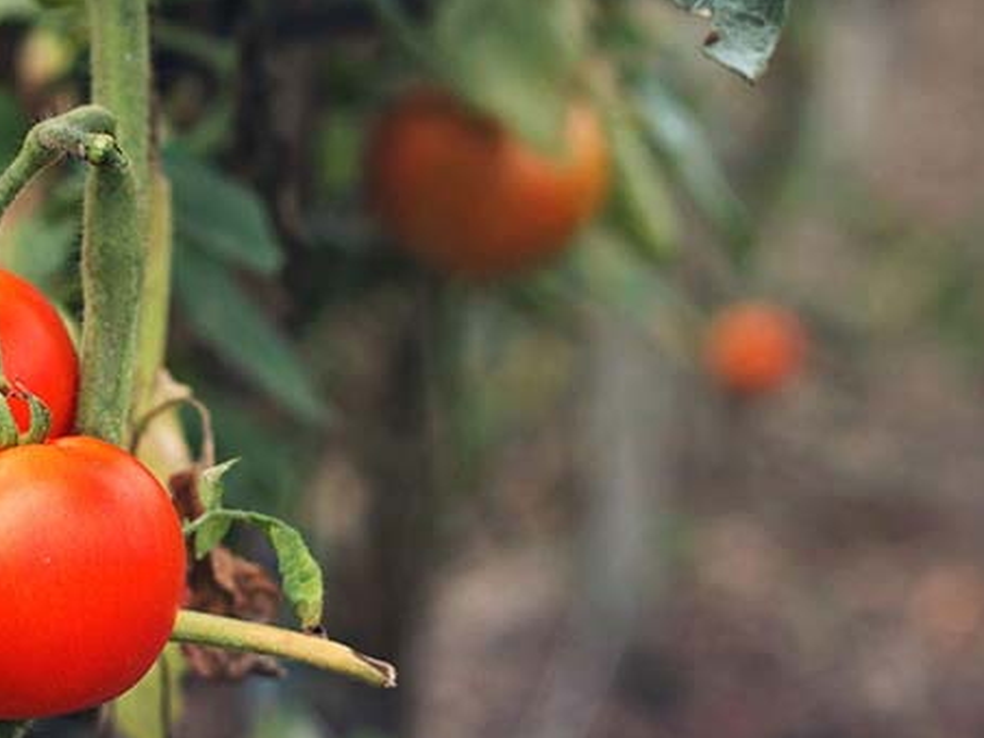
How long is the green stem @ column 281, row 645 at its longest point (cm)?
Approximately 4.6 cm
